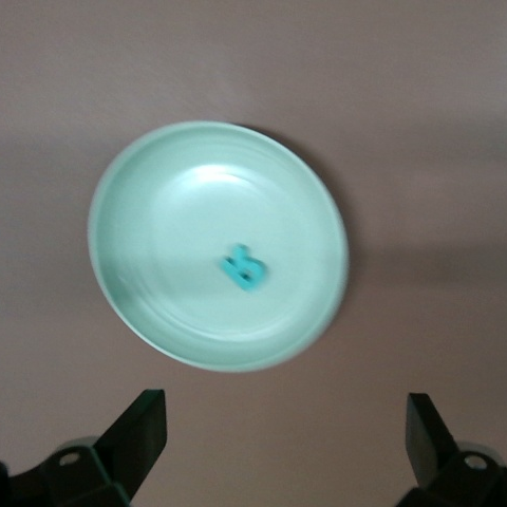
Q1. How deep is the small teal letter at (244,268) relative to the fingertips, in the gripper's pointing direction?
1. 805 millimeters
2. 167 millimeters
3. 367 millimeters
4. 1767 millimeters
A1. 2

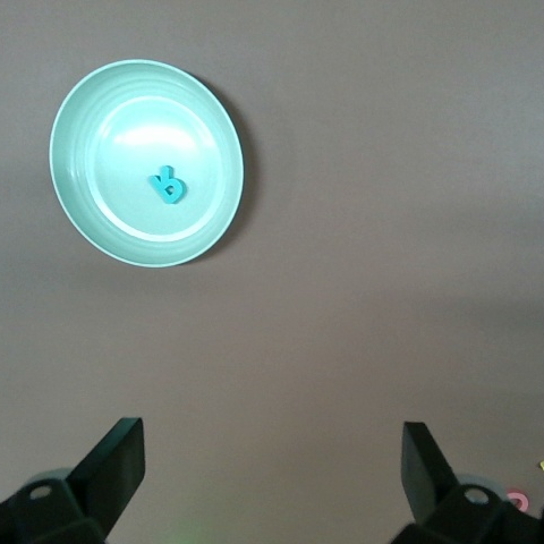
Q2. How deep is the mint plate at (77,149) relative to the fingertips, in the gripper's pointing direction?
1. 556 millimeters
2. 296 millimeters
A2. 2

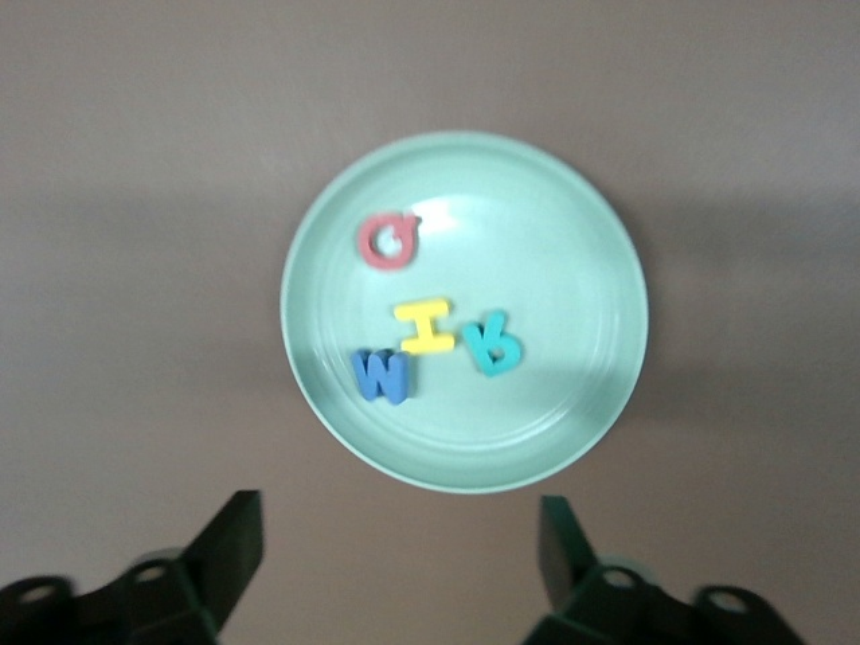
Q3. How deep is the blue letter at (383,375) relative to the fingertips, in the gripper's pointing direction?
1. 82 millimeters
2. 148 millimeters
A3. 2

